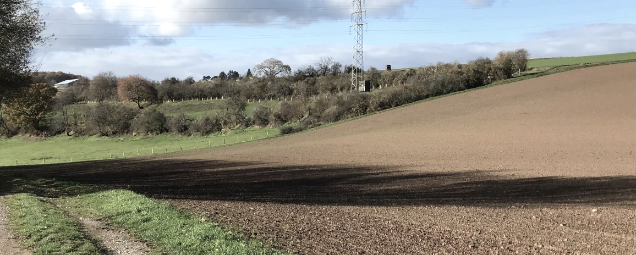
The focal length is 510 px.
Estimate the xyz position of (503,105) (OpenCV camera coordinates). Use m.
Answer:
(18.60, -2.17, 50.85)

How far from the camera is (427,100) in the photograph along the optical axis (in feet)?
206

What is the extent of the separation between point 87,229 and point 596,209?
13.2m

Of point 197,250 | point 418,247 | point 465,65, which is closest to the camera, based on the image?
point 197,250

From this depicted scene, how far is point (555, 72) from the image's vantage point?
66423 mm

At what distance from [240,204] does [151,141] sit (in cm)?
6174

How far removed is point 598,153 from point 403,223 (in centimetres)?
2307

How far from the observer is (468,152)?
33468 mm

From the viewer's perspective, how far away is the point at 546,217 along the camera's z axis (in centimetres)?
1305

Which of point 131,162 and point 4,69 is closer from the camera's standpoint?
point 4,69

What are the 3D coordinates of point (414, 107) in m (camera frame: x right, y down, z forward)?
(11.25, -2.28, 59.66)

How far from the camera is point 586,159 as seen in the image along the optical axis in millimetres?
27801

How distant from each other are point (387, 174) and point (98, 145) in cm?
5800

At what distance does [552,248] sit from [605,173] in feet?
53.9

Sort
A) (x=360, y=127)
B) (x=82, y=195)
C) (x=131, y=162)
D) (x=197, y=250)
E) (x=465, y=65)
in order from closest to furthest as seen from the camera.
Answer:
(x=197, y=250)
(x=82, y=195)
(x=131, y=162)
(x=360, y=127)
(x=465, y=65)

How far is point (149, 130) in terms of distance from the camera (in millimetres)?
77608

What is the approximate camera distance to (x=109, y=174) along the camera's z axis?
3005 centimetres

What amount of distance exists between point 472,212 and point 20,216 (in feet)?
35.5

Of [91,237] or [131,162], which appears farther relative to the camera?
[131,162]

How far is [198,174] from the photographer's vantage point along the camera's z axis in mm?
28623

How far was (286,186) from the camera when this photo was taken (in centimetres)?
2201

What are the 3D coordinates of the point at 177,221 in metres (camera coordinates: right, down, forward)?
(-2.75, 1.84, 10.05)

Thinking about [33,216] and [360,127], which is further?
[360,127]
